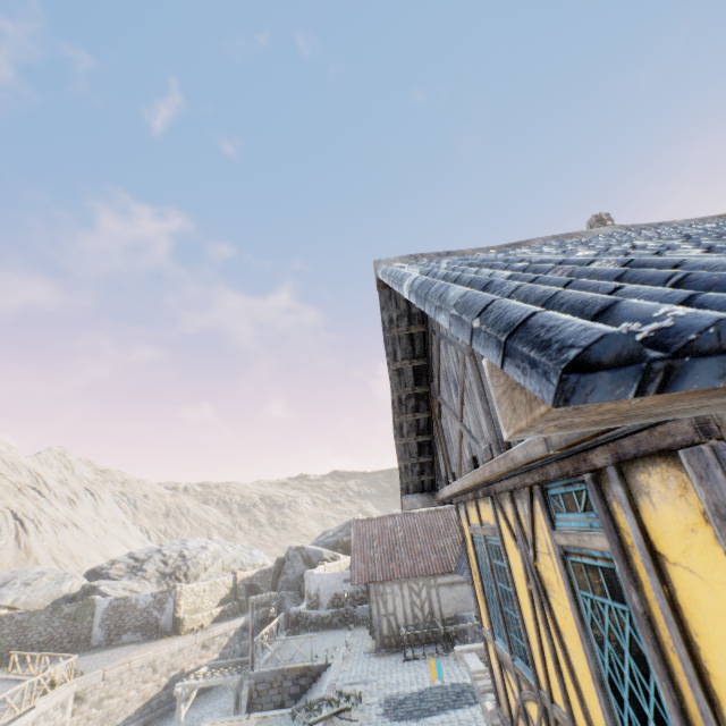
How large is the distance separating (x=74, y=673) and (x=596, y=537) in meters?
30.7

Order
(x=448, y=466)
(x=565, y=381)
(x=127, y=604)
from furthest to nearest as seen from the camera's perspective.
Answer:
1. (x=127, y=604)
2. (x=448, y=466)
3. (x=565, y=381)

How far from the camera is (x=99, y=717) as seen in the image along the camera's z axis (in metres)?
19.4

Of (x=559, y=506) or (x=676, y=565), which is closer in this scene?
(x=676, y=565)

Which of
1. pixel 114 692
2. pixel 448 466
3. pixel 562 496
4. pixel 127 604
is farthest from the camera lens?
pixel 127 604

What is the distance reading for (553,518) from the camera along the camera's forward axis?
9.05 ft

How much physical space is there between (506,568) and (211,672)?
866 inches

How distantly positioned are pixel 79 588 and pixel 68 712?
1679 cm

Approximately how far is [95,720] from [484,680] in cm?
2461

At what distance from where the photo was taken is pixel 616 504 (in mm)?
1985

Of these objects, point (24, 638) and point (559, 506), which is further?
point (24, 638)

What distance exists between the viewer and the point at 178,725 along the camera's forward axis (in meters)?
16.8

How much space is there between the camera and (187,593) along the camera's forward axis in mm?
28875

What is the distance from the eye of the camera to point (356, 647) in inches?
737

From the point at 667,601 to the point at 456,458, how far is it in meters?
3.00

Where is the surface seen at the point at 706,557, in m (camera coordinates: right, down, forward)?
(1.39, 0.79, 1.47)

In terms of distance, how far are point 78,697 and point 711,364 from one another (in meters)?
29.7

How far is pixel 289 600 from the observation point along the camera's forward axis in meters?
30.6

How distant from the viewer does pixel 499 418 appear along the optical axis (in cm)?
102

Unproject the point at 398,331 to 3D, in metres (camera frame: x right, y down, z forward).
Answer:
(0.53, -0.46, 5.40)

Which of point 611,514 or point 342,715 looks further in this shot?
point 342,715

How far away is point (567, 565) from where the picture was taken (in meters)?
2.63

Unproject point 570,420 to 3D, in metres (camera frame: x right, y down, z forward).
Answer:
(0.48, 0.13, 0.85)
